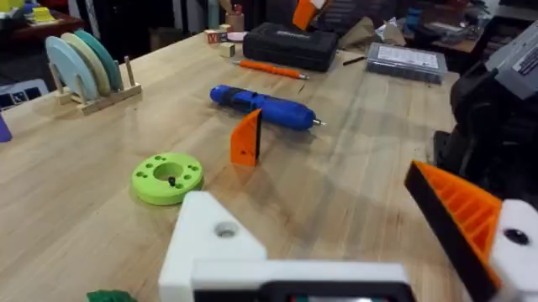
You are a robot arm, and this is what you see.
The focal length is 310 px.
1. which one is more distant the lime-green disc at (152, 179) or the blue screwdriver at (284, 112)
The blue screwdriver.
